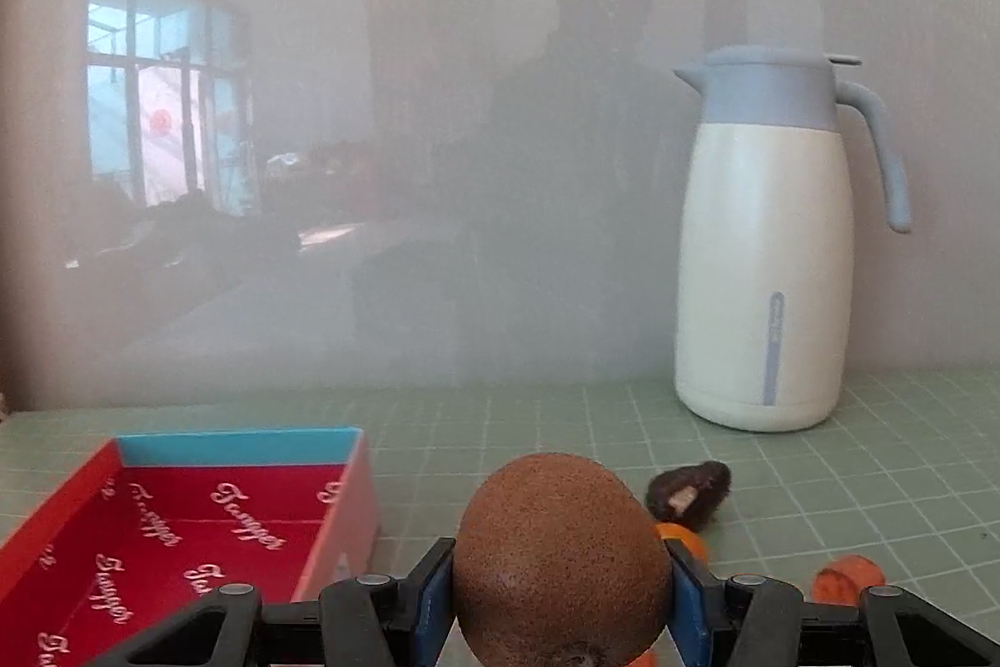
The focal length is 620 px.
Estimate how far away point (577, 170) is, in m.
0.455
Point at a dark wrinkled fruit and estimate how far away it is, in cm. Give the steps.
Position in the image: (688, 494)
Edges: (651, 481), (722, 500)
Span in pixels = √((722 - 651)² + (500 - 481)²) = 73 px
Real span ≈ 3.8 cm
Distance from the camera = focal length · real span / span in pixels = 620 · 3.8 / 73 = 32.3 cm
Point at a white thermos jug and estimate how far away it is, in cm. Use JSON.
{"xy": [767, 219], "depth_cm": 35.4}
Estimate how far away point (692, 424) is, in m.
0.422
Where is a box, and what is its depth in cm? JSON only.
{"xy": [170, 516], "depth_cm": 30.8}
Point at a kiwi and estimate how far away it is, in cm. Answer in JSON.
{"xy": [563, 573], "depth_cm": 10.9}
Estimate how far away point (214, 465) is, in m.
0.301
